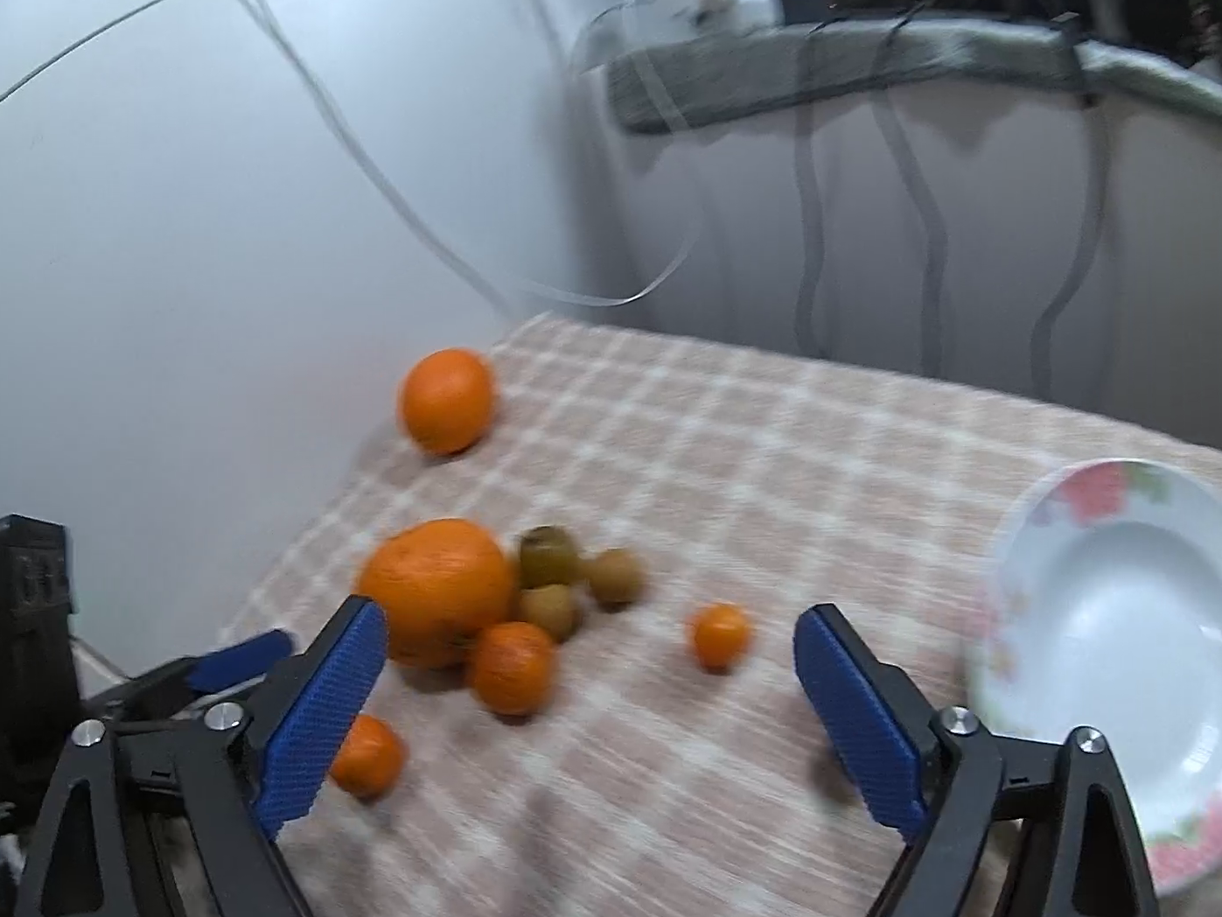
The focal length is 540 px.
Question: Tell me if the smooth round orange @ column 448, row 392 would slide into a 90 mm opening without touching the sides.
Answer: yep

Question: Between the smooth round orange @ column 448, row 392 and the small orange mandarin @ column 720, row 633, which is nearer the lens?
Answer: the small orange mandarin

